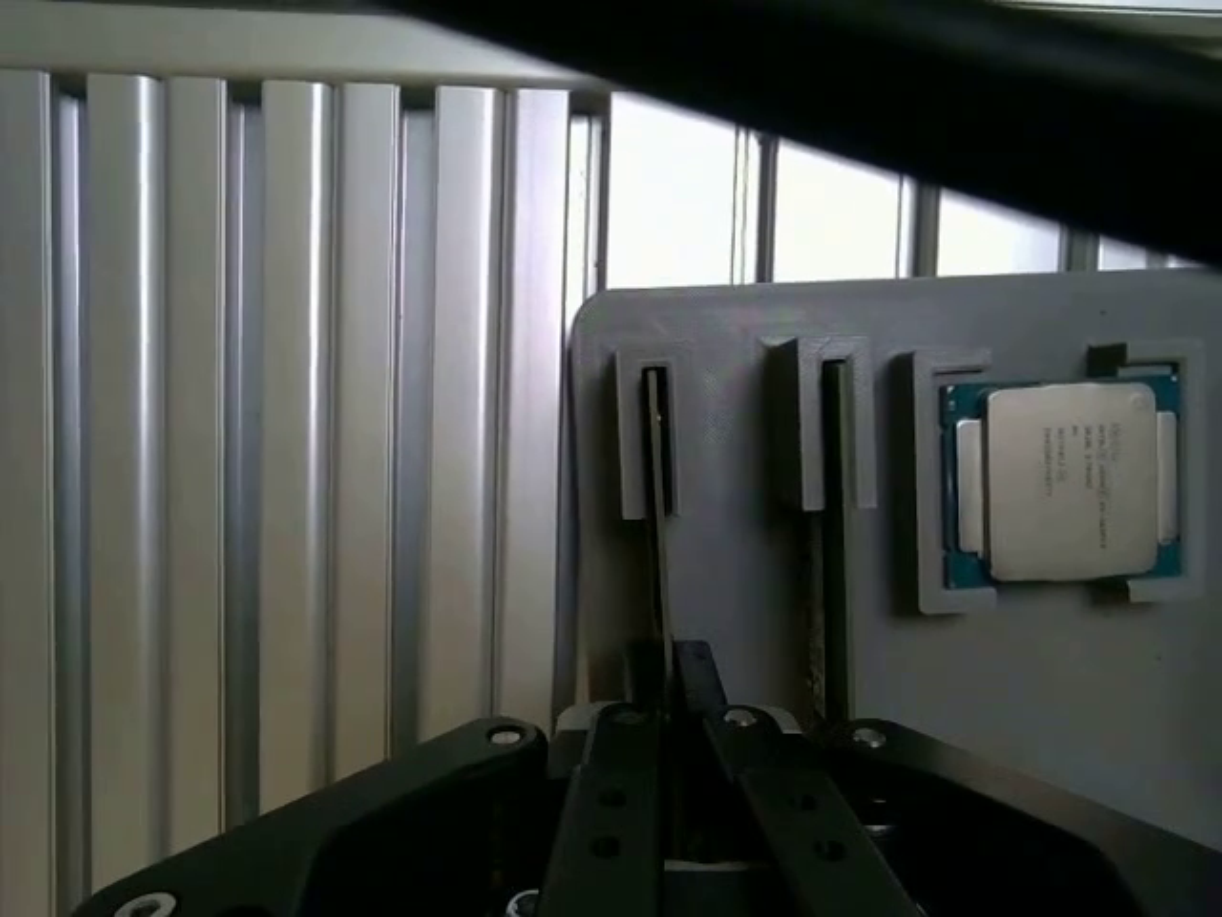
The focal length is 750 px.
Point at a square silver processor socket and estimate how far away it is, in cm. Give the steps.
Pixel: (1072, 449)
Endpoints: (1067, 385), (1079, 580)
Apparent span = √((1079 - 1067)² + (580 - 385)²) = 195 px
Real span ≈ 4.3 cm
Distance = focal length · real span / apparent span = 750 · 4.3 / 195 = 16.5 cm
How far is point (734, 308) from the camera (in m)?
0.176
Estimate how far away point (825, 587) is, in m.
0.170
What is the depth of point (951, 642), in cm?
17.9
